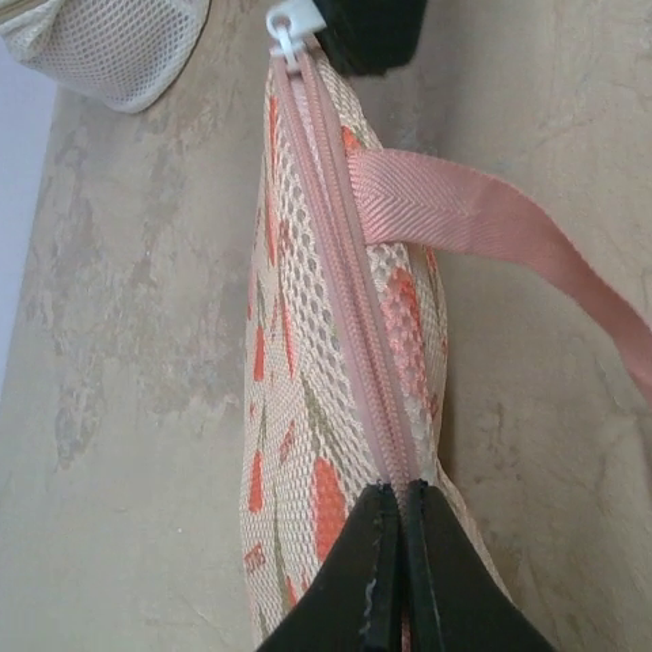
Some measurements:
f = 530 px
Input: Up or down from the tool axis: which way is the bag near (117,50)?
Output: up
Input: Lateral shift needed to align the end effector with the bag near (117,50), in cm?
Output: 21.2cm to the left
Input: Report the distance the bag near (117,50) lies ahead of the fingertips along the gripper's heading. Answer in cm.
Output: about 36.8cm
